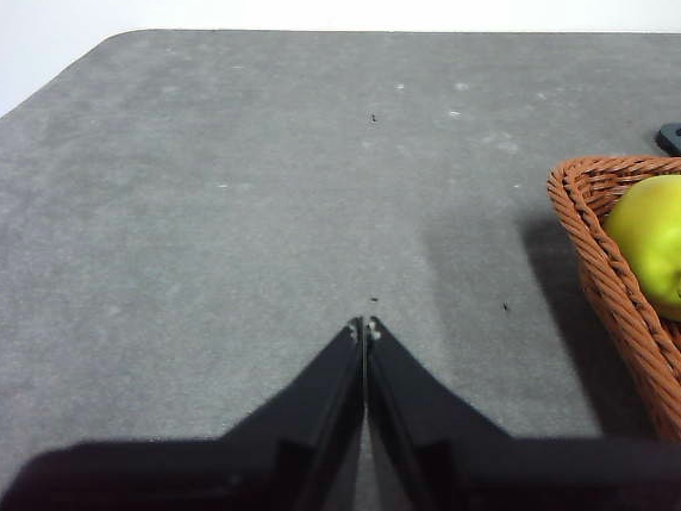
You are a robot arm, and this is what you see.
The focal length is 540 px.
If this photo were rotated 90 degrees clockwise, would the basket at (605, 285) end up nearer the top or bottom?
Bottom

Does the basket at (605, 285) come before or after the image centre in a right-to-left scan?
Before

